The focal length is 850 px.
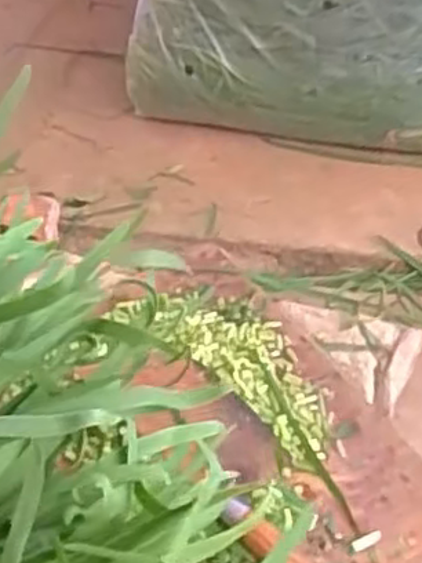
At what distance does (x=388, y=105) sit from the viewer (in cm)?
128.3

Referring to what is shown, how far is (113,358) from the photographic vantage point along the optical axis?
38.0 cm

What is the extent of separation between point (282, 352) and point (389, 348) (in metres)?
0.141

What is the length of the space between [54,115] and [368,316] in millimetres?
652

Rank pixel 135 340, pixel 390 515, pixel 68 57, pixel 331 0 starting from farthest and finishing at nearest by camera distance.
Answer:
pixel 68 57
pixel 331 0
pixel 390 515
pixel 135 340

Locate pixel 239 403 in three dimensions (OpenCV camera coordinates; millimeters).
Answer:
(31, 129, 936)

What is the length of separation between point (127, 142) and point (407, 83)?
0.459 meters

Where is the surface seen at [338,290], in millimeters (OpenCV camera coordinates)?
(166, 11, 1112)

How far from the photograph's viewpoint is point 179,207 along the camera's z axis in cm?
124.1

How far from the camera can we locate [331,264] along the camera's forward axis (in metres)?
1.163

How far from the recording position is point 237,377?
95.4 centimetres

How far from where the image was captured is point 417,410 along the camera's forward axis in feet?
3.156

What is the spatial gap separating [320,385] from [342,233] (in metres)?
0.310

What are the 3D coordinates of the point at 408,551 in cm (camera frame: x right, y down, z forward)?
(18.5, 24.9, 82.9)

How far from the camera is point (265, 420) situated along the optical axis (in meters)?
0.917

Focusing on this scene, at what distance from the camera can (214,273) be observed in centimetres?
106.9

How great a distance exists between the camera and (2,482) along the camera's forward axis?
0.354m

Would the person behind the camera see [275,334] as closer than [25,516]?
No

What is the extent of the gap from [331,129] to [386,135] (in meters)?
0.088

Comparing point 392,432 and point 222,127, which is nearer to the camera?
point 392,432

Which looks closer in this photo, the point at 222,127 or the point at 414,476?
the point at 414,476

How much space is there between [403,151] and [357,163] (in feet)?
0.245

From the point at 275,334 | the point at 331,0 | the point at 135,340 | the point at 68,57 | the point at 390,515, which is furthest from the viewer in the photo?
the point at 68,57
